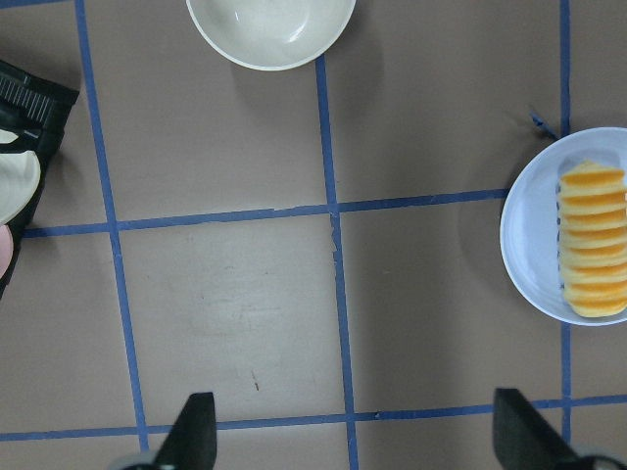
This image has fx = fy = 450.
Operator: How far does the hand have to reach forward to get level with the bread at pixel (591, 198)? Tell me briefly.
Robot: 285 mm ahead.
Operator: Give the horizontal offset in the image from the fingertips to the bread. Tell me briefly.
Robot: 249 mm to the right.
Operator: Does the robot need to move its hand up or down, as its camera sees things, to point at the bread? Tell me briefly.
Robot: Should be up.
